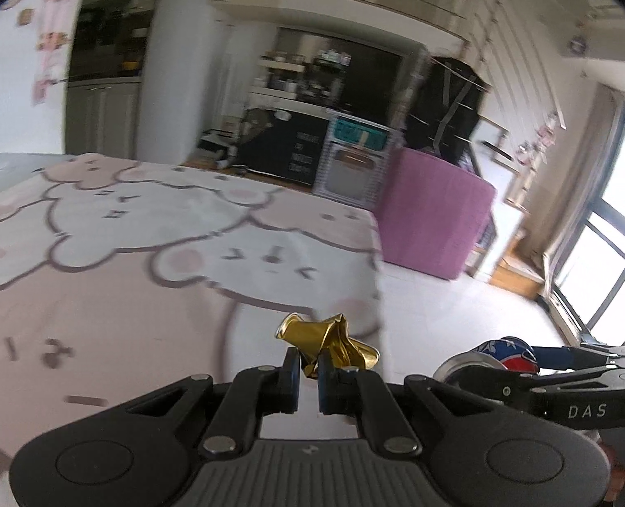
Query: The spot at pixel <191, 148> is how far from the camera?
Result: The spot at pixel <191, 148> sits about 2.176 meters away.
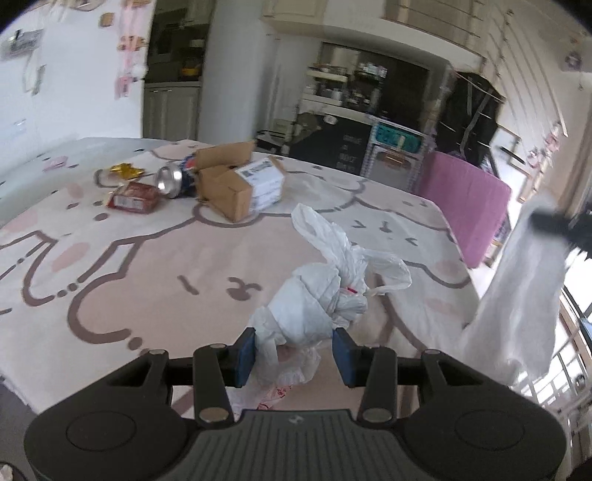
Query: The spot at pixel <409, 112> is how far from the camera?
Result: The spot at pixel <409, 112> sits about 1.926 meters away.
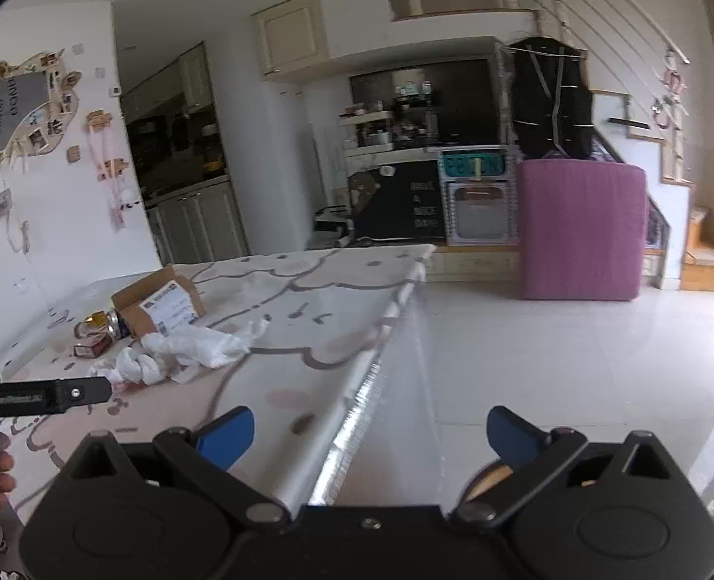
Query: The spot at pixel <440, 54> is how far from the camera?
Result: The spot at pixel <440, 54> sits about 1.876 meters away.
